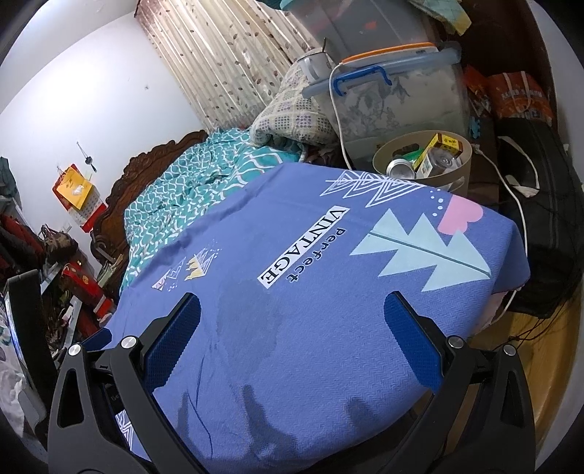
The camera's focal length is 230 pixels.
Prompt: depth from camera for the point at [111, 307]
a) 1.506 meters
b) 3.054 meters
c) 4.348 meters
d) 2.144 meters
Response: a)

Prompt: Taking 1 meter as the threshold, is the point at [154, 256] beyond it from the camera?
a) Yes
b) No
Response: b)

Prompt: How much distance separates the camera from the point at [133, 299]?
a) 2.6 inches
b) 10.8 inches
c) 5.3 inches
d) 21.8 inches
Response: d)

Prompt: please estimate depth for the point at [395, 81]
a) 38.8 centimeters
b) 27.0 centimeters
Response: a)

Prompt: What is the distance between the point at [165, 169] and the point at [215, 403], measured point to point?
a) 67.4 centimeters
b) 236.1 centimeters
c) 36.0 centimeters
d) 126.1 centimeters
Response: b)

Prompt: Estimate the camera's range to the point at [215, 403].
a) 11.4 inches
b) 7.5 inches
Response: b)

